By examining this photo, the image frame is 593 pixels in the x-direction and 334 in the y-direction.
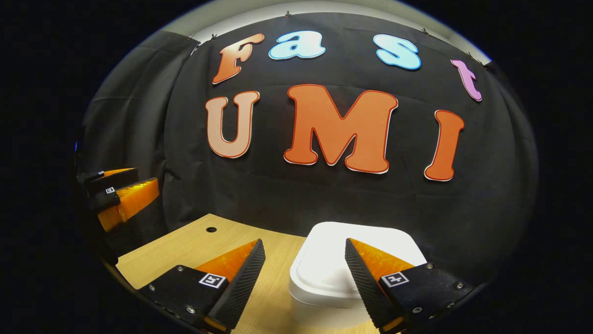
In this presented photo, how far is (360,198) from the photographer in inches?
19.27

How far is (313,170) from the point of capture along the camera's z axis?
1.649 feet

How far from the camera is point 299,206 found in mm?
559

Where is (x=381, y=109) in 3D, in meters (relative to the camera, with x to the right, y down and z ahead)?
(0.249, -0.199, 0.393)

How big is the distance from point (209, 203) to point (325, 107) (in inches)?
28.80

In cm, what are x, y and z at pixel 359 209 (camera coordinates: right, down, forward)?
(22.3, 16.9, 50.2)

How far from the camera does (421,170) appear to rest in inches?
16.33

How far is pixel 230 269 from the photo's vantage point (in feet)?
0.266

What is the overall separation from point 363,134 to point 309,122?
0.168 meters

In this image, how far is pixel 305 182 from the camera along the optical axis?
52.3 cm

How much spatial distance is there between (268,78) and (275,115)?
15.8 centimetres

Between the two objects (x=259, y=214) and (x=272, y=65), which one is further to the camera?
(x=259, y=214)

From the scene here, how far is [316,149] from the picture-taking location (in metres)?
0.478

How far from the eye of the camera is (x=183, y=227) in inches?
20.93

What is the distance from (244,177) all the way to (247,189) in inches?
2.31

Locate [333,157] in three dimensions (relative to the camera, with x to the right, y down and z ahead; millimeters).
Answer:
(111, -33, 470)

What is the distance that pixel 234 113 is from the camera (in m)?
0.521

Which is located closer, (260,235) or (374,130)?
(374,130)

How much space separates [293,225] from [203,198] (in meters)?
0.481

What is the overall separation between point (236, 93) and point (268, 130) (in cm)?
21.9
